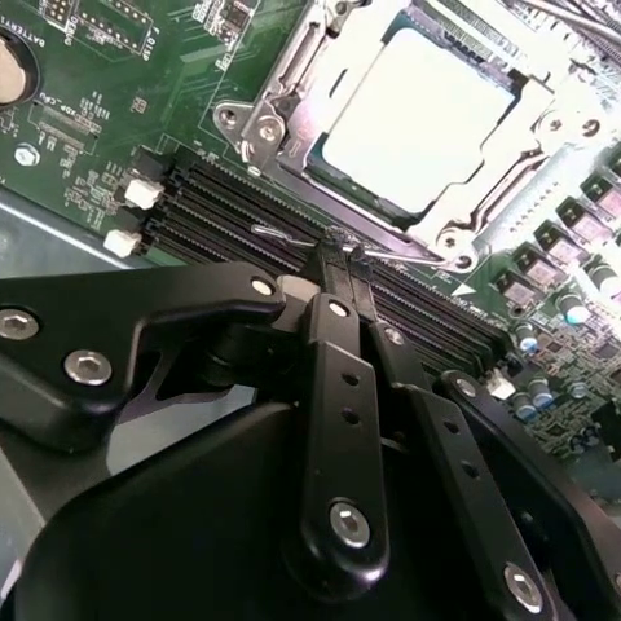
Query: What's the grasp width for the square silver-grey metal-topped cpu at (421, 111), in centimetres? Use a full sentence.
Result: The square silver-grey metal-topped cpu at (421, 111) has a width of 4.3 centimetres.
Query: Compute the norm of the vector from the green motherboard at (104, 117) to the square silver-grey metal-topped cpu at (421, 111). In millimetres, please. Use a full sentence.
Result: The vector from the green motherboard at (104, 117) to the square silver-grey metal-topped cpu at (421, 111) has a length of 97 millimetres.
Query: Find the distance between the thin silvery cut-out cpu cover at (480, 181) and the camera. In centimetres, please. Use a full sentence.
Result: The thin silvery cut-out cpu cover at (480, 181) is at a depth of 15.9 centimetres.
